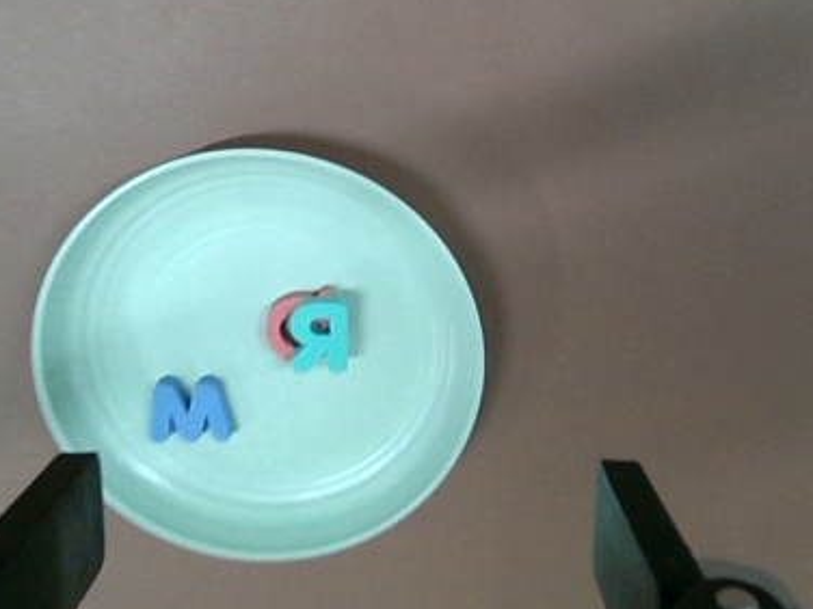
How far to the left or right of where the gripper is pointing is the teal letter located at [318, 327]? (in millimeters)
left: 29 millimeters
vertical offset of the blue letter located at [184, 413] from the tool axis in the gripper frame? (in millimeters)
down: 64 millimeters
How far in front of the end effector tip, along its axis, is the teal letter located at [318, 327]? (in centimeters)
21.2 centimeters
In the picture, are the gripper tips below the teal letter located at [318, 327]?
yes
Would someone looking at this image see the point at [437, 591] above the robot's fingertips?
no
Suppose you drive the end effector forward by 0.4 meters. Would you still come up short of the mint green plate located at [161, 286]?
no
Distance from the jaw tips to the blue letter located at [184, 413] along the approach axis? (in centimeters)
22.4 centimeters
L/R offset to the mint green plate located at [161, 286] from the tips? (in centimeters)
left: 10.1 centimeters
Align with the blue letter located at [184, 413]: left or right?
left
